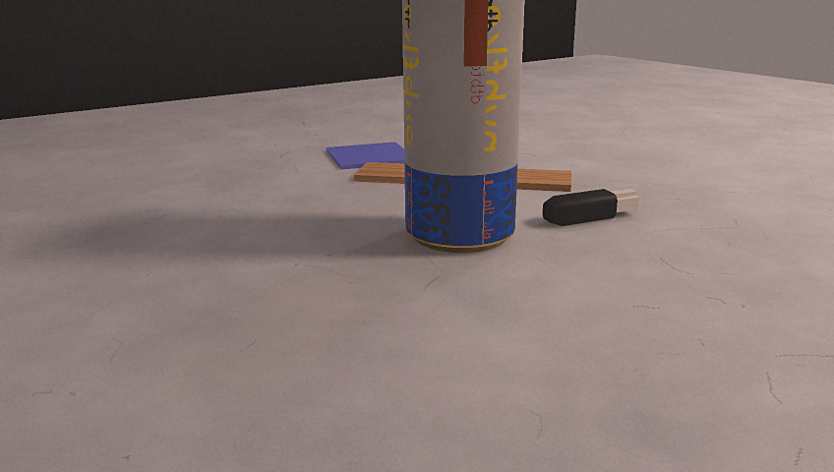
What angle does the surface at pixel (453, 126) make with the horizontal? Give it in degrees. 90
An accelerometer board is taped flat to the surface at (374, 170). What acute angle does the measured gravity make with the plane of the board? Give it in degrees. 90
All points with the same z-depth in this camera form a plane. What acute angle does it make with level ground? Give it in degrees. 69
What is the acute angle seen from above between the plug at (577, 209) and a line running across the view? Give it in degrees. 22
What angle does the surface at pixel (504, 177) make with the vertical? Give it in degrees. 0
